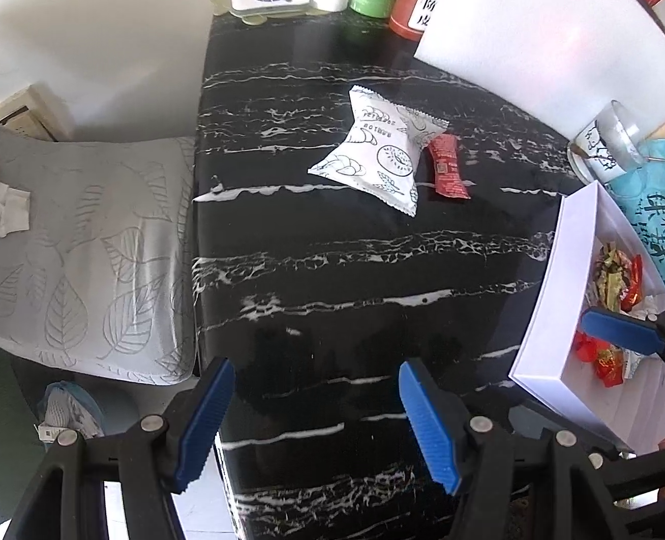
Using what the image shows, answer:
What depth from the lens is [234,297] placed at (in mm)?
210

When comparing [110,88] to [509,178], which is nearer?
[509,178]

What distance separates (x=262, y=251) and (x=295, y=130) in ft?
0.37

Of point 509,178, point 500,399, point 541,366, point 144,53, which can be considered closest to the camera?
point 541,366

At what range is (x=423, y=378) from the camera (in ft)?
0.34

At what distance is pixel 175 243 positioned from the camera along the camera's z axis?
48.9cm

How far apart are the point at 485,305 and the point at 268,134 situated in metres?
0.23

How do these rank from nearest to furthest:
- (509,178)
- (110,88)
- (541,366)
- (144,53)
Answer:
1. (541,366)
2. (509,178)
3. (144,53)
4. (110,88)

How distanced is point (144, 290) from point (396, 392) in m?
0.44

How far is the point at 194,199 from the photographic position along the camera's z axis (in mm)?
226

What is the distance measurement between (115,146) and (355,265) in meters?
0.60

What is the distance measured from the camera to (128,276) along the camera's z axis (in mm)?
456

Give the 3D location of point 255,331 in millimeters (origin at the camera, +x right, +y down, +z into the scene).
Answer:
(-52, 42, 207)

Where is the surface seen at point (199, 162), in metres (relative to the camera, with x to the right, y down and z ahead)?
(-0.109, -0.090, 0.232)

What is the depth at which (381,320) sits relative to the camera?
0.22 m

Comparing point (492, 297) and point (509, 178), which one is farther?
point (509, 178)

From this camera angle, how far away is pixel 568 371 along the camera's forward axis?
8.57 inches

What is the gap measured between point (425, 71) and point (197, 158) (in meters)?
0.27

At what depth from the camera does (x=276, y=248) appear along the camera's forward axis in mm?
223

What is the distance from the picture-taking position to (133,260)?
0.46 meters

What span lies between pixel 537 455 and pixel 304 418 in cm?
16.5

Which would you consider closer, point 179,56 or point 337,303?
point 337,303

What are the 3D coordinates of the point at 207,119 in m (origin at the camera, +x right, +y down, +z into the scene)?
(-0.110, -0.136, 0.241)
